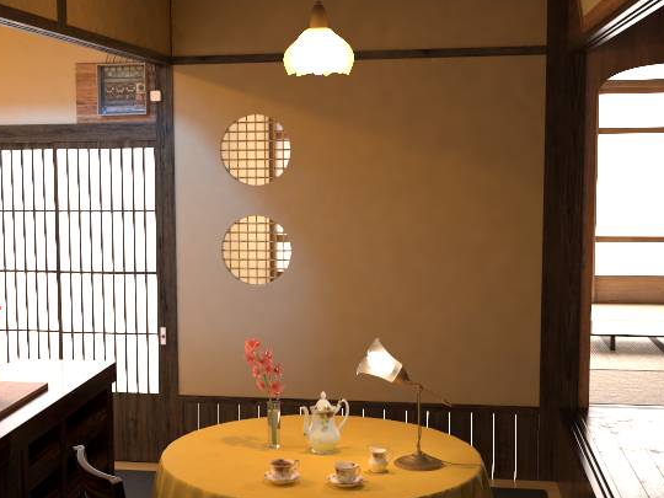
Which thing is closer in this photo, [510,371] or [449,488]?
[449,488]

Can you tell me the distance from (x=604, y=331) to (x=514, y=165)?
96.4 inches

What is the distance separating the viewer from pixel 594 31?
16.5ft

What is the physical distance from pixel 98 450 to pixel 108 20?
6.75 ft

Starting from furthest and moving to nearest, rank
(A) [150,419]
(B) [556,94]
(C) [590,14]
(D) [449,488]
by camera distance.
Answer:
(A) [150,419], (B) [556,94], (C) [590,14], (D) [449,488]

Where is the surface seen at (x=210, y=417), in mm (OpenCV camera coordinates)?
(-742, 1033, 6625)

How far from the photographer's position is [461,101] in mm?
6301

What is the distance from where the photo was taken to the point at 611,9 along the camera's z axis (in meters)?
4.41

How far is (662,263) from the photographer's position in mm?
14544

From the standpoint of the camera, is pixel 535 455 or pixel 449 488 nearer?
pixel 449 488

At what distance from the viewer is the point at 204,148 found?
6.48m

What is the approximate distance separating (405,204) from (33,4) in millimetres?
2767

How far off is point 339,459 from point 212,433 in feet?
2.20

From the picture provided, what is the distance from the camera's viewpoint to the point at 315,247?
255 inches

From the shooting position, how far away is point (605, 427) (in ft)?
19.6

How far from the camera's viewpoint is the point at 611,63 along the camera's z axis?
6203 mm

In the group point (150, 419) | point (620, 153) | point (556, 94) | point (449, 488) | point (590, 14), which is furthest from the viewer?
point (620, 153)

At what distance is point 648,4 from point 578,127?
7.46 ft

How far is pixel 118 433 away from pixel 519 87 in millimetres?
3177

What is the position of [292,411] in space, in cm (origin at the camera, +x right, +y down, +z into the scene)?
(-24, 98, 657)

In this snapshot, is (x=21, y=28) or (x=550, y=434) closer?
(x=21, y=28)

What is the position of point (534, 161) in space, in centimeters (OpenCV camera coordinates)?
(113, -49, 629)

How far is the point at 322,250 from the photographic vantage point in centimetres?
646
